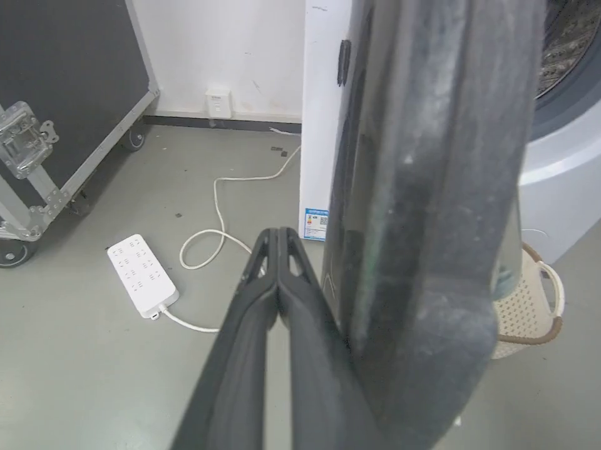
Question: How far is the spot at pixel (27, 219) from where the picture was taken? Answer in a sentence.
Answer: The spot at pixel (27, 219) lies at roughly 62.0 cm from the camera.

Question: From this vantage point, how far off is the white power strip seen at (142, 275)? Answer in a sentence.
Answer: Seen from the camera, the white power strip seen at (142, 275) lies at a depth of 72.1 cm.

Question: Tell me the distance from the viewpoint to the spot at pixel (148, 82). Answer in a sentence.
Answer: The spot at pixel (148, 82) appears at a camera distance of 105.6 cm.

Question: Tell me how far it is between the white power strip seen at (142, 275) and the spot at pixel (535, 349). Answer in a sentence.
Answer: distance from the white power strip seen at (142, 275) to the spot at pixel (535, 349) is roughly 87.8 cm

